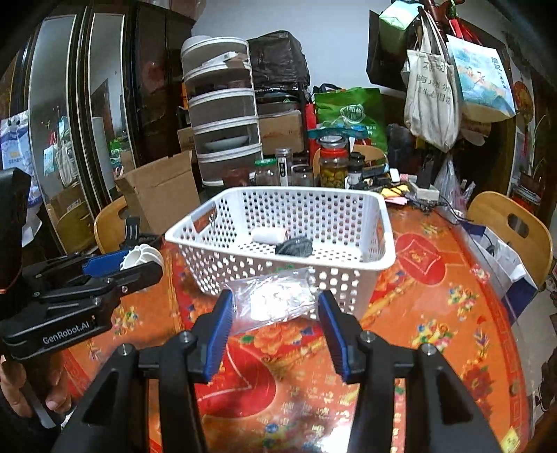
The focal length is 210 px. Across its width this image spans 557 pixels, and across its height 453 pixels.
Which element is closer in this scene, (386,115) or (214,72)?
(214,72)

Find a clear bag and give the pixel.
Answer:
(275,300)

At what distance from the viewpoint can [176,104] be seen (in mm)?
1051

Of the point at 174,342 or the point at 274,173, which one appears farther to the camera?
the point at 274,173

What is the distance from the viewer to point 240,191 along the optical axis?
43.4cm

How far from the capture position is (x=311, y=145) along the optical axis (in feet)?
3.54

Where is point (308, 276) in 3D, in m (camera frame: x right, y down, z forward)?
(0.023, 0.026, 0.146)

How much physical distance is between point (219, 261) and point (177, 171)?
0.45 metres

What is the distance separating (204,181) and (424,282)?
0.74 metres

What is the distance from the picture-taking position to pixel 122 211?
647mm

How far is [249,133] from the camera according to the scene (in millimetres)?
649

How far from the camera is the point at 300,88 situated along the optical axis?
895 millimetres

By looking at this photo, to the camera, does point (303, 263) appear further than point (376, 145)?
No

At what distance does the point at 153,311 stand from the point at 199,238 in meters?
0.16

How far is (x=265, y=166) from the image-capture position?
545mm

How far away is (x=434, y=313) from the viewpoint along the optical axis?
0.826 feet

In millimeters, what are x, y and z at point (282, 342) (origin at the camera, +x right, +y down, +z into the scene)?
(9, 139, 265)

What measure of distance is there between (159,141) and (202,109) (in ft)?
2.17
